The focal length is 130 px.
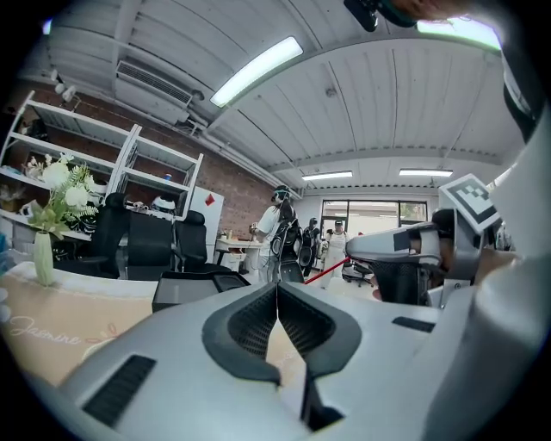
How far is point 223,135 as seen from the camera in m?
2.322

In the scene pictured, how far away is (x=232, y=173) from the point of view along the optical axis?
9.174 ft

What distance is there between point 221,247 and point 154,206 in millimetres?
1346

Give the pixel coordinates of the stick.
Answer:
(331,266)

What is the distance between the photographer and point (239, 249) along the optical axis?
2.477 metres

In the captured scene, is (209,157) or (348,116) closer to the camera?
(348,116)

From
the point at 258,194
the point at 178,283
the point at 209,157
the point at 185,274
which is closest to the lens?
the point at 178,283

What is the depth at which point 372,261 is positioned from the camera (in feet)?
0.396

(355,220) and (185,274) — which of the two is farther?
(355,220)

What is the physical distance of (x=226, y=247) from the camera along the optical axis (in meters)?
2.242

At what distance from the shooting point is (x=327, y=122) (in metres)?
1.693

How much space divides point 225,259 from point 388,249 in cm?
241.6

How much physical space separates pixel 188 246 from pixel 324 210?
4187 mm

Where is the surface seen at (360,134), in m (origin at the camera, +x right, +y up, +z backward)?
(1.434, 1.451, -1.742)

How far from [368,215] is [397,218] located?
2.959 ft

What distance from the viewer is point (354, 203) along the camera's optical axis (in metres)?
3.927

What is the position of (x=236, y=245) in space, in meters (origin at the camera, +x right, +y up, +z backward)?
(-0.727, -0.475, -2.336)

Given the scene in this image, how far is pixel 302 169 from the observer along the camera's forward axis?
3.308m
